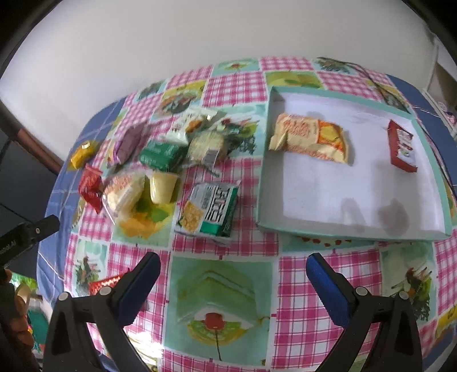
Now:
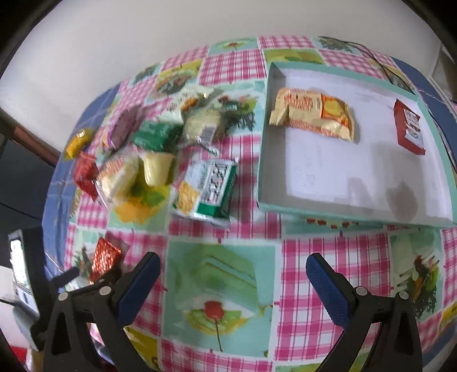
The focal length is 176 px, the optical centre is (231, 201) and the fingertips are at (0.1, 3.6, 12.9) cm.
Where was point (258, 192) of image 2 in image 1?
[258, 213]
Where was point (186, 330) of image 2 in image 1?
[186, 340]
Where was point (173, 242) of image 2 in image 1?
[177, 257]
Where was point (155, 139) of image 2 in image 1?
[161, 159]
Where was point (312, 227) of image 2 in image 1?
[307, 245]
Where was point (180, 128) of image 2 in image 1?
[184, 150]
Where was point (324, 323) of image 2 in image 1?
[318, 333]
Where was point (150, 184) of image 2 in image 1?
[155, 202]
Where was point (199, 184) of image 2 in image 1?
[203, 204]
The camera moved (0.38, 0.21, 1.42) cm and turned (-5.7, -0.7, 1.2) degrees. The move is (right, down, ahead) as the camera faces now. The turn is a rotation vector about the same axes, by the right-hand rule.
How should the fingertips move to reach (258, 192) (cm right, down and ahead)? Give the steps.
Match in image 1: (258, 213)
Lens distortion: small
Without the rotation = (258, 213) rotated by (5.7, 0.7, -1.2) degrees = (260, 195)
Disparity in y = 195 - 192 = 3 px, too small to triangulate
Depth ≈ 14.8 cm
Right of the camera = (x - centre x) · depth / focal length = (258 - 231) · 14.8 / 176 = 2.3 cm
Down from the camera = (y - centre y) · depth / focal length = (192 - 201) · 14.8 / 176 = -0.8 cm
From the fingertips = (right, down, depth) - fingertips = (2.3, -0.8, 14.8) - (0.1, 3.6, 12.9) = (2.2, -4.4, 1.9) cm
If I closed now, would that point be between the fingertips? no
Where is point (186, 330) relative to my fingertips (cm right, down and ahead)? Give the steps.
Match in image 1: (186, 340)
Lens distortion: too large to triangulate
Depth ≈ 14.5 cm
Right of the camera ≈ -4.8 cm
Down from the camera ≈ 13.6 cm
From the fingertips = (right, down, depth) - fingertips = (-4.8, 13.6, 14.5) - (0.1, 3.6, 12.9) = (-4.9, 10.0, 1.6) cm
If I closed now, would that point be between the fingertips? no
